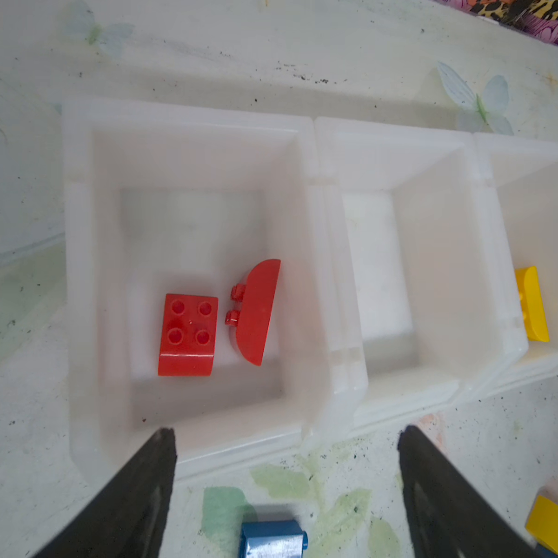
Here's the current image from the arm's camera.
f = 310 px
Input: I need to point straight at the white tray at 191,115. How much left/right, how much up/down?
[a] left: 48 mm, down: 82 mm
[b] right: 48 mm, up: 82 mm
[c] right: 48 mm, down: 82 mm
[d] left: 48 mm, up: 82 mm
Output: [d]
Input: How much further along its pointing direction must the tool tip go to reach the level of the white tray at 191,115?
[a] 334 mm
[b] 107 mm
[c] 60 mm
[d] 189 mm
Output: [b]
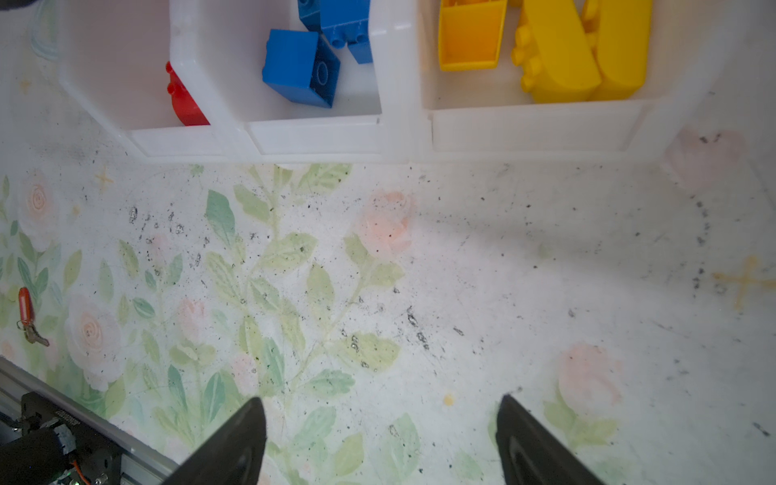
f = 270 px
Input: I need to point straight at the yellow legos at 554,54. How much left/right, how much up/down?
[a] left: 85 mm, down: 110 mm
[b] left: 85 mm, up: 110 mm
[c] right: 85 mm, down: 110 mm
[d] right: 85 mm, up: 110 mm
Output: [d]
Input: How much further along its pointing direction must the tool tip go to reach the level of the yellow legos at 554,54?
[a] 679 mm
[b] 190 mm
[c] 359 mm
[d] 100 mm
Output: [d]
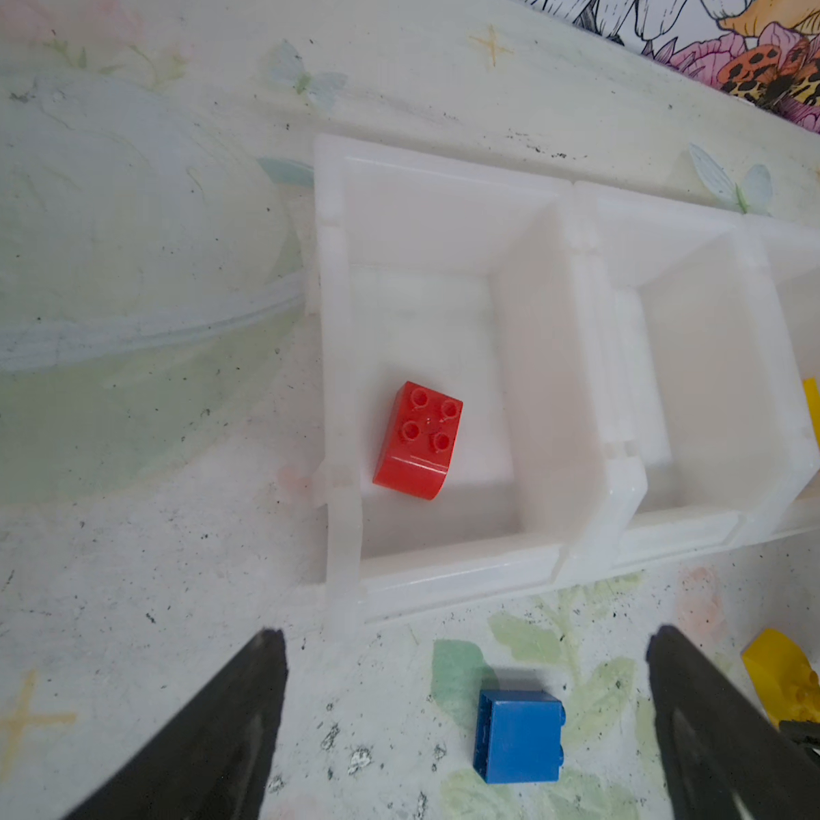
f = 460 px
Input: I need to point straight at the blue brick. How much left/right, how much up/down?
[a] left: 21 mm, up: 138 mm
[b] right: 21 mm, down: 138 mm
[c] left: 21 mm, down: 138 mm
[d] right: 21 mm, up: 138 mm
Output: [b]
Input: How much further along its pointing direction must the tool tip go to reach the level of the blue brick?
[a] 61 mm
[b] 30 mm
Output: [a]
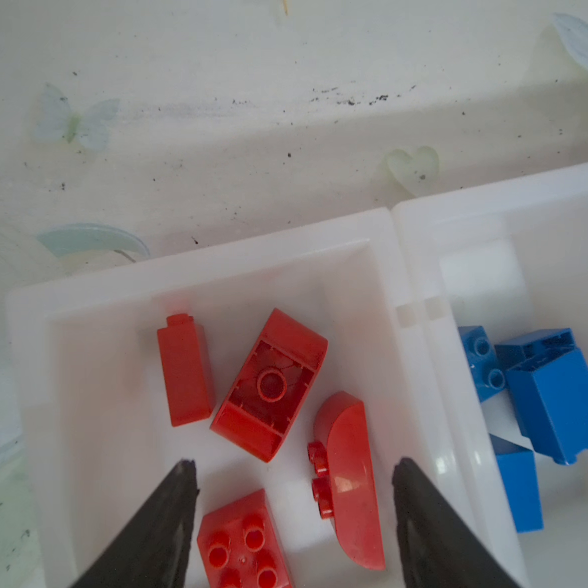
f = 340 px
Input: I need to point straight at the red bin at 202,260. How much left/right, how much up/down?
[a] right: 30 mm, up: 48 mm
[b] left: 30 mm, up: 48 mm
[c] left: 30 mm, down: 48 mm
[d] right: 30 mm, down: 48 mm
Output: [b]
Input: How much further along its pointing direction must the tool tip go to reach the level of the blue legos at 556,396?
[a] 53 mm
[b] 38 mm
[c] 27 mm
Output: [a]
